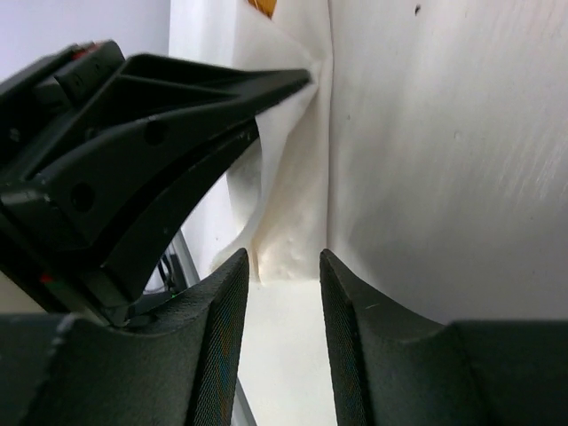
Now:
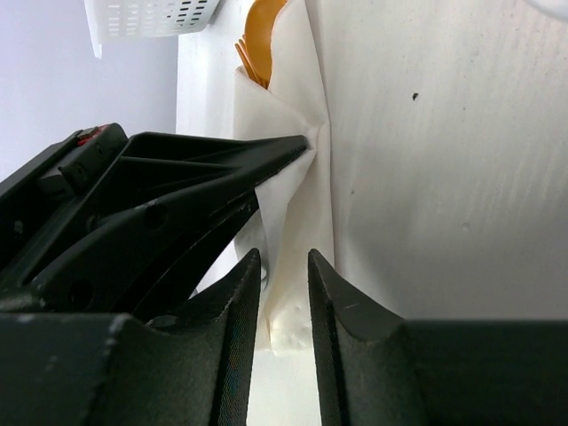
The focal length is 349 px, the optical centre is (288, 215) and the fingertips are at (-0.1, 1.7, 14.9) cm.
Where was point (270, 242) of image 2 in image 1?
[267, 171]
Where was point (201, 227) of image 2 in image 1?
[201, 150]
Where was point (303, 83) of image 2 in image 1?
[310, 16]
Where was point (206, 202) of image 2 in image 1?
[206, 126]
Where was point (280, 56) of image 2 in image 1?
out of view
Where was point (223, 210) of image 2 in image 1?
[222, 135]
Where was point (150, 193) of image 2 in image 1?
[148, 112]
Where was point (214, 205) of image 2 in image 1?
[214, 129]
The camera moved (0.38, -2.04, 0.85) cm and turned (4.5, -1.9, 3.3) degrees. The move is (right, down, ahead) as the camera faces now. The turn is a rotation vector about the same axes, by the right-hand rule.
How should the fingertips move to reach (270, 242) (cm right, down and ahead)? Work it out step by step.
Match in image 1: (267, 171)
Lens distortion: small
With the camera's turn undone = (267, 171) rotated by (-4.5, 1.9, -3.3) degrees = (277, 200)
Shift in y = 200 − 242 = -42 px
Pixels from centre = 200 − 215 = -15 px
Depth = (focal length × move down − pixels from centre × move ahead) ÷ shift = (349 × (-2.04) − (-15) × 0.85) ÷ (-42) = (-711.96 − (-12.75)) ÷ (-42) = -699.21 ÷ (-42) = 16.6 cm
Right of the camera = (x − centre x) × depth ÷ focal length = (270 − 288) × 16.6 ÷ 349 = -0.9 cm
Down from the camera = (y − centre y) × depth ÷ focal length = (242 − 215) × 16.6 ÷ 349 = 1.3 cm
Offset = (right, down, depth) − fingertips = (-0.9, 1.3, 16.6) − (-0.1, 1.7, 14.9) = (-0.8, -0.4, 1.7) cm
Between the fingers? maybe
